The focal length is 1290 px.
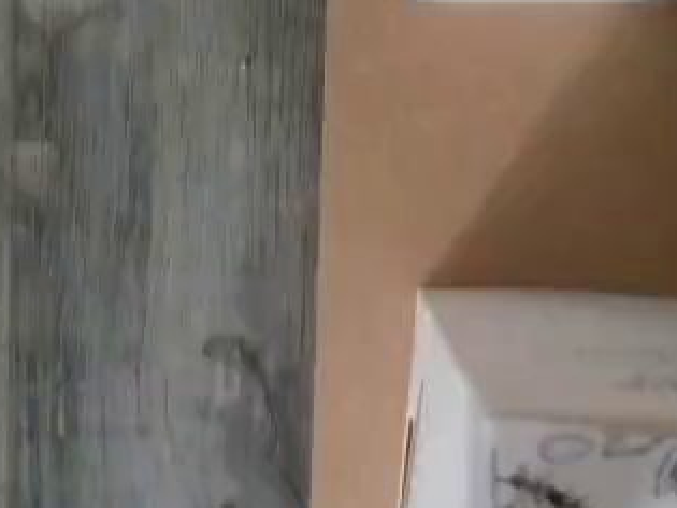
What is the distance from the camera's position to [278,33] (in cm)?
38.9

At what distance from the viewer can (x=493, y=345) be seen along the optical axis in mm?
204

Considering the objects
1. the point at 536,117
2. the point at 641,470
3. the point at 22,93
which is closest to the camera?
the point at 641,470

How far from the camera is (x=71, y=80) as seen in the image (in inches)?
15.30

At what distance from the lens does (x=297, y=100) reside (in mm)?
391

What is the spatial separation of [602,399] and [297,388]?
0.250 metres

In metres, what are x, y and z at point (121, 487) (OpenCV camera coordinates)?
(-0.065, 0.069, 0.397)

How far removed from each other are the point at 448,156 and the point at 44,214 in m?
0.136

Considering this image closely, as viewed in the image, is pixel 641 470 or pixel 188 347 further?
pixel 188 347

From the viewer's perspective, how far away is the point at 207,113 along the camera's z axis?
390mm

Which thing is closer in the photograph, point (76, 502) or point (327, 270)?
point (327, 270)

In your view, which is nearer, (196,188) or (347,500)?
(347,500)

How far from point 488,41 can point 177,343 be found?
5.50 inches

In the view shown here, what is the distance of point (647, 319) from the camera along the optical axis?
0.820 feet

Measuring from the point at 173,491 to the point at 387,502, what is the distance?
9.7cm

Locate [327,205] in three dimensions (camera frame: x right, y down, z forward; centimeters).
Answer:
(-0.3, -1.2, 32.2)

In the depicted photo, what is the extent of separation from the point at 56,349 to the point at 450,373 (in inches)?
8.92

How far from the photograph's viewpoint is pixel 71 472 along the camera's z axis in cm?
39.7

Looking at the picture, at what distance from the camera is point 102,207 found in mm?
392

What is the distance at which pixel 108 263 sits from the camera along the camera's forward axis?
1.288 feet

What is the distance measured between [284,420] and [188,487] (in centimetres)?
3.5

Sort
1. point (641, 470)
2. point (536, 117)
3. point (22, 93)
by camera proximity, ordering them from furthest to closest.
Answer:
point (22, 93), point (536, 117), point (641, 470)

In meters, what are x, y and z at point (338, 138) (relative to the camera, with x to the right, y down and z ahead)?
(0.000, -0.029, 0.321)
